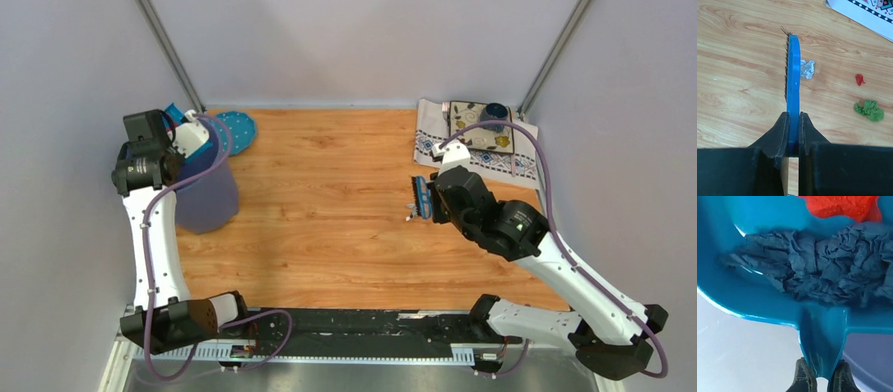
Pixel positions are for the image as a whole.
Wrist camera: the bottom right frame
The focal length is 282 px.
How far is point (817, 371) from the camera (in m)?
0.120
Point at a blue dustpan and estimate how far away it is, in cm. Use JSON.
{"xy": [744, 298], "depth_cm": 12.0}
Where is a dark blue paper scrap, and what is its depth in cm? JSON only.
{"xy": [867, 265], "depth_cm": 12.0}
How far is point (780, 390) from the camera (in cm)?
27.6
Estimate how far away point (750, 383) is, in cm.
26.0
